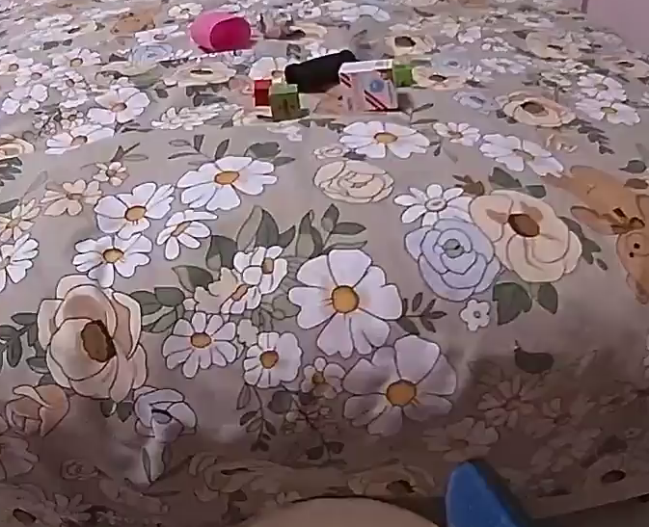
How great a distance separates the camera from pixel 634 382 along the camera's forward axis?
42.0cm

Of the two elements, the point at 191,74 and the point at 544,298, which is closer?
the point at 544,298

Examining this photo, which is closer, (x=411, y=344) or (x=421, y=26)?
(x=411, y=344)

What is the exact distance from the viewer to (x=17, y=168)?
1.708 ft

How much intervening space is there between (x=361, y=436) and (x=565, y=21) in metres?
0.818

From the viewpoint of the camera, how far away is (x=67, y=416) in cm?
37.6

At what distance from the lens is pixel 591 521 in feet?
2.604

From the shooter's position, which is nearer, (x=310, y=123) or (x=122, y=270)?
(x=122, y=270)

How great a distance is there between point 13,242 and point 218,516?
11.70 inches

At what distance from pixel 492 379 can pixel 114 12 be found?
962 mm

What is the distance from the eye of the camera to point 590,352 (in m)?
0.405

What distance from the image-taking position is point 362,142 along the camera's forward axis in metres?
0.525

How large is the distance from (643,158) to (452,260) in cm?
29.1

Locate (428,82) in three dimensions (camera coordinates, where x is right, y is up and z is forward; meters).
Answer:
(0.124, 0.206, 0.650)

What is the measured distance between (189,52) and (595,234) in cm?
58.1

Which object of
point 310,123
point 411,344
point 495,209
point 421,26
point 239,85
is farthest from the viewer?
point 421,26

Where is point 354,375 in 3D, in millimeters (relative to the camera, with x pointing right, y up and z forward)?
(21, -74, 393)

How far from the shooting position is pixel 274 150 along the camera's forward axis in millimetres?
510

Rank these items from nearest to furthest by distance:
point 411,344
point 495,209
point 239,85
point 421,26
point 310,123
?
point 411,344
point 495,209
point 310,123
point 239,85
point 421,26

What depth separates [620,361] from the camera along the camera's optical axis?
410mm

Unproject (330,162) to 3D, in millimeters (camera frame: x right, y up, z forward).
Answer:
(6, 84, 492)

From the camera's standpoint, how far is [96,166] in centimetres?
51.3

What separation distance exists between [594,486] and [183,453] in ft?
1.363
